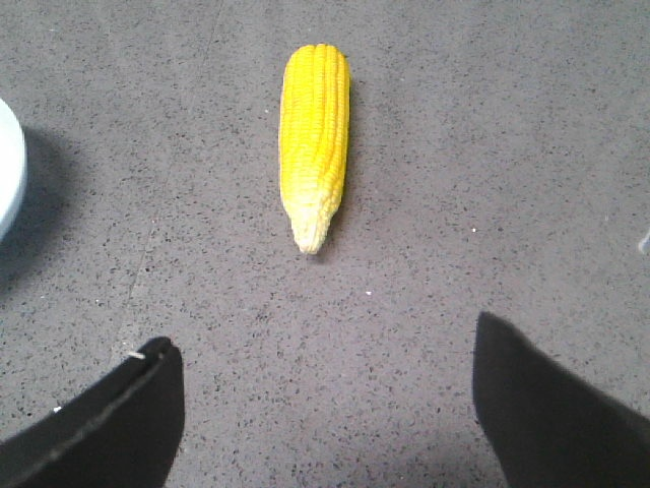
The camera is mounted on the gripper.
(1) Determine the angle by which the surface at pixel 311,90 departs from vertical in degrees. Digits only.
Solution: 87
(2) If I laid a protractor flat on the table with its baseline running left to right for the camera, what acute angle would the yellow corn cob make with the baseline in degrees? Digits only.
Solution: 87
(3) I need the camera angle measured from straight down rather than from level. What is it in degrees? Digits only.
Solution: 34
